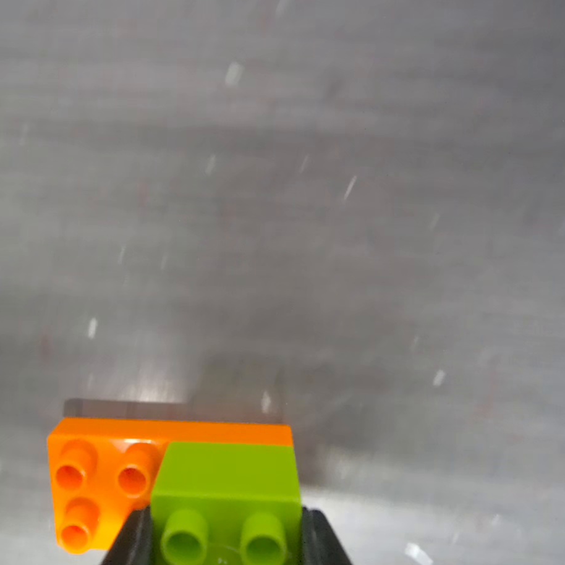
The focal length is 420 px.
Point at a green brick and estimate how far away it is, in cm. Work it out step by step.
Position in the image: (225, 489)
Opposite edges: (154, 540), (300, 544)
Apparent size = sqrt((300 - 154)^2 + (544 - 540)^2) = 146 px
Real size ≈ 2.8 cm
Distance = focal length * real size / apparent size = 420 * 2.8 / 146 = 8.1 cm
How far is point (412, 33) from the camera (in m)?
0.089
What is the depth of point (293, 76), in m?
0.093
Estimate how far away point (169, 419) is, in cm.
11.2
